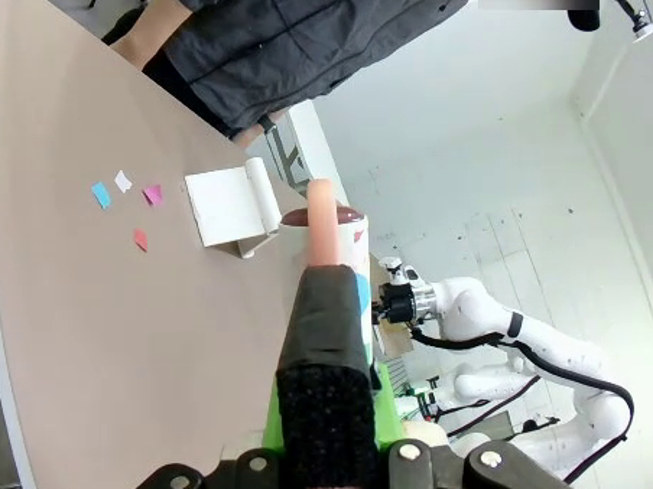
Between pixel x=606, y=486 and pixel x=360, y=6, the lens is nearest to pixel x=360, y=6.
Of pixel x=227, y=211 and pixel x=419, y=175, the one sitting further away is pixel x=419, y=175.
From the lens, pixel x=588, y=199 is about 3.94m away.
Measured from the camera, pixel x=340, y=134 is 4.15m away.
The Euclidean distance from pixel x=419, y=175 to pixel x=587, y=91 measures 1.61m.
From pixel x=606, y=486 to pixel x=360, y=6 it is 4.04m.
